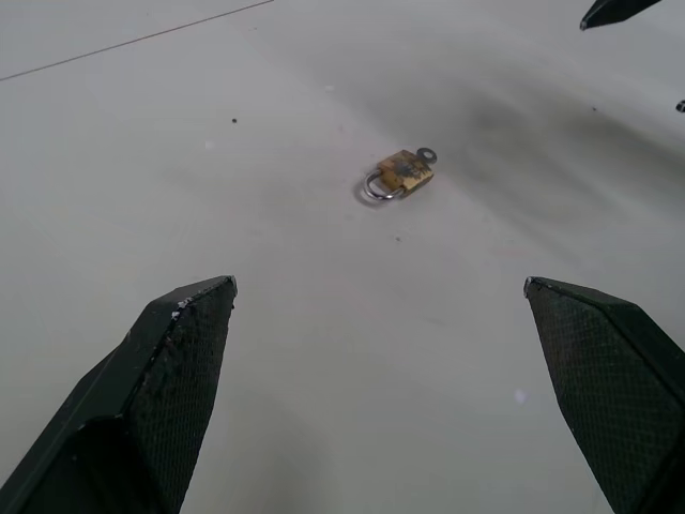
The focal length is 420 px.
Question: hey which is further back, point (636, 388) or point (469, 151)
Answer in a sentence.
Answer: That would be point (469, 151).

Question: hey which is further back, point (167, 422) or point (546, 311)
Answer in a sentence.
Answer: That would be point (546, 311).

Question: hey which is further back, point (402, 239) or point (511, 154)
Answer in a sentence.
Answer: That would be point (511, 154).

